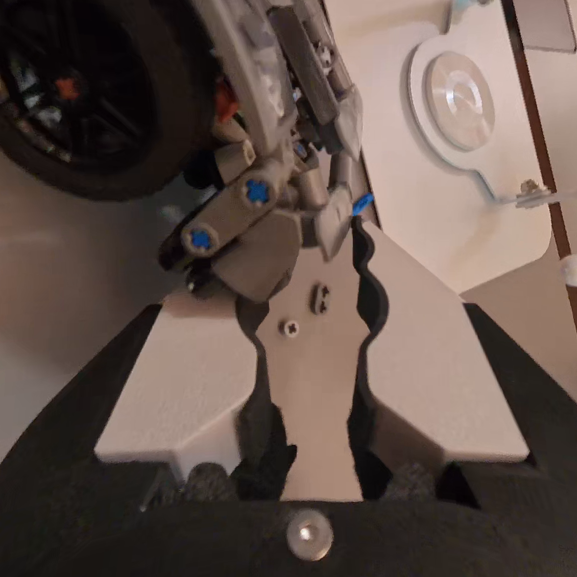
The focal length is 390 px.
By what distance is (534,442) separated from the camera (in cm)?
6.4

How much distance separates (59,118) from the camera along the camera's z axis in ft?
0.305

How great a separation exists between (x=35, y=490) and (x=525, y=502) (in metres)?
0.071

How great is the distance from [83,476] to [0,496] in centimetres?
1.1

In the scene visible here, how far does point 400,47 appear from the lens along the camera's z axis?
0.713ft

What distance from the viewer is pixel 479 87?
0.776 feet

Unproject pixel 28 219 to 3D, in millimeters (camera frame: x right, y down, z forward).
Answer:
(-86, -24, 136)

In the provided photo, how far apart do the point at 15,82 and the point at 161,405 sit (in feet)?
0.263

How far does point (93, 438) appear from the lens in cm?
6.8

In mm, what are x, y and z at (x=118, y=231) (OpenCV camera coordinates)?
(-62, -22, 149)

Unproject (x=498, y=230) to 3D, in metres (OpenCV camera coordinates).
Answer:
(0.141, -0.040, 0.252)

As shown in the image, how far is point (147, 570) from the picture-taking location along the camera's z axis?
0.050 meters

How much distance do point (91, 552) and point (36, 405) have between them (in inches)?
4.04

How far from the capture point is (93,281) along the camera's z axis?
0.475 feet

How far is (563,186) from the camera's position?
30.2 cm

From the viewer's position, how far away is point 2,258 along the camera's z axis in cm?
13.3

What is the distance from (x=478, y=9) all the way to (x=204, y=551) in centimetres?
33.6
